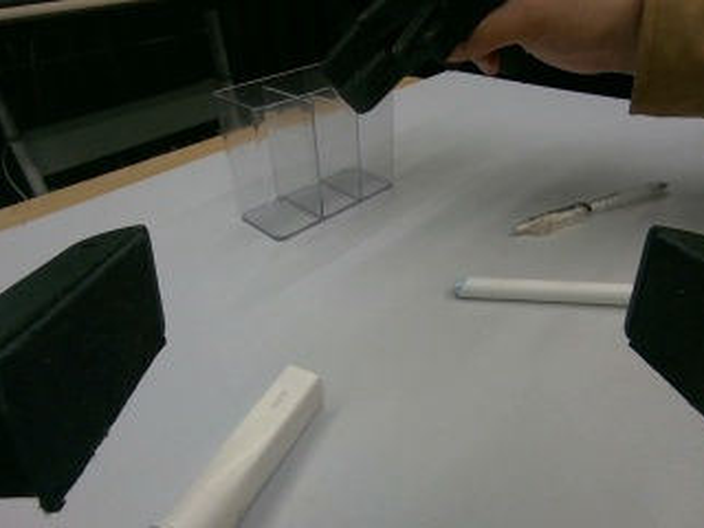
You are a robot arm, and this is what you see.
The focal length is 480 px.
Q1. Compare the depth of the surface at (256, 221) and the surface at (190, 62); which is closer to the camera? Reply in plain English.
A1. In the comparison between the surface at (256, 221) and the surface at (190, 62), the closer to the camera is the surface at (256, 221).

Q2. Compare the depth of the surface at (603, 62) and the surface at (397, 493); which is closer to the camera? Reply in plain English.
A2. In the comparison between the surface at (603, 62) and the surface at (397, 493), the closer to the camera is the surface at (397, 493).

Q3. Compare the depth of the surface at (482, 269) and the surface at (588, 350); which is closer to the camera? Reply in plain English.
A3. In the comparison between the surface at (482, 269) and the surface at (588, 350), the closer to the camera is the surface at (588, 350).

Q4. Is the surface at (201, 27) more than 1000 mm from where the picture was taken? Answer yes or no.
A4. yes

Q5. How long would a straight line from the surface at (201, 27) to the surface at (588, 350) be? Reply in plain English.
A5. The Euclidean distance from the surface at (201, 27) to the surface at (588, 350) measures 1869 mm.

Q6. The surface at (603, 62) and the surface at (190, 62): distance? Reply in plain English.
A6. Straight-line distance, the surface at (603, 62) to the surface at (190, 62): 1738 mm.

